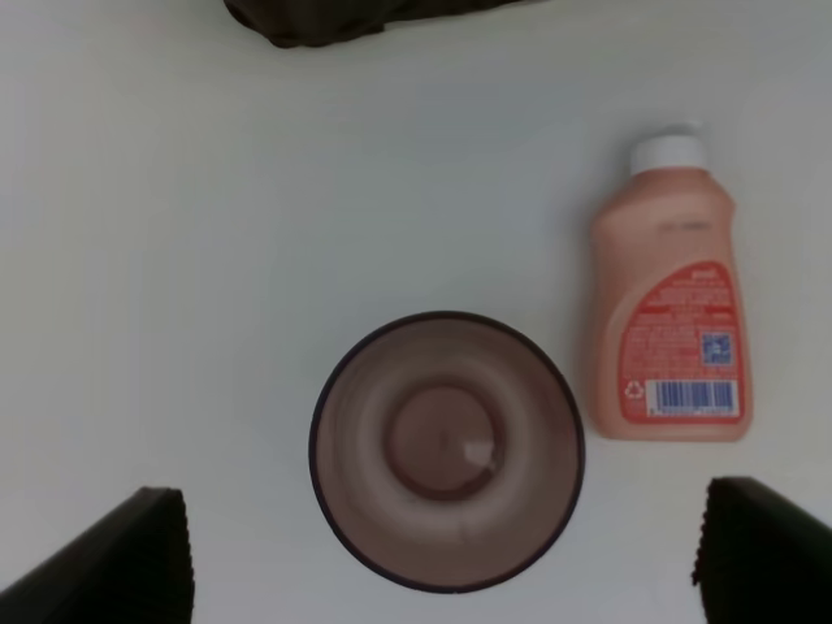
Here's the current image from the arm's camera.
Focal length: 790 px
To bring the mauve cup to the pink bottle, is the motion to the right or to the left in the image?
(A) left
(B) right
(B)
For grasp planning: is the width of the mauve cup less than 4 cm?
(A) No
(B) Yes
(A)
